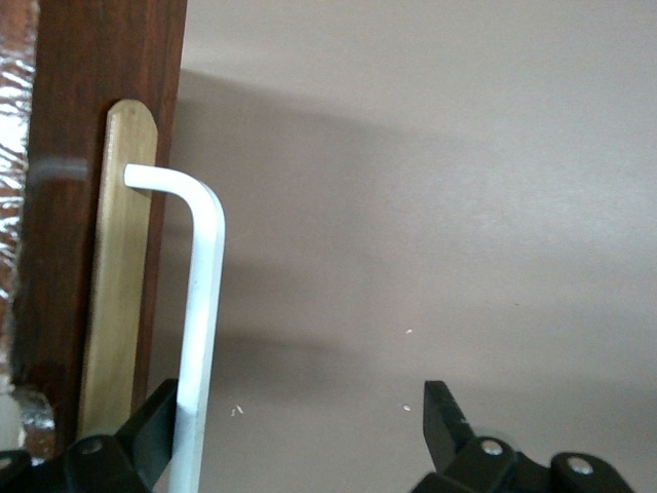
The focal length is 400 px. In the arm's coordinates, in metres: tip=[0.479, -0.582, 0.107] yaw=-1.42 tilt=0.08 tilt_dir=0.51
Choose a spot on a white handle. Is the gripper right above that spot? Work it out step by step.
White handle: pixel (208, 238)
Going straight down, the gripper lands at: (322, 335)
Error right in the image ≈ -0.026 m
Error up in the image ≈ 0.068 m
Image right, in the arm's axes = (cos(yaw), sin(yaw)) = (cos(-1.42), sin(-1.42)) = (0.150, -0.989)
Image up, in the arm's axes = (-sin(yaw), cos(yaw)) = (0.989, 0.150)
Move = error right × image right + error up × image up = -0.026 × (0.150, -0.989) + 0.068 × (0.989, 0.150) = (0.063, 0.036) m
New position = tip + move = (0.479, -0.582) + (0.063, 0.036) = (0.542, -0.546) m
Length of the move = √(0.063² + 0.036²) = 0.073 m
Lined up (within 0.02 m)? 0.073 ≥ 0.02, so no
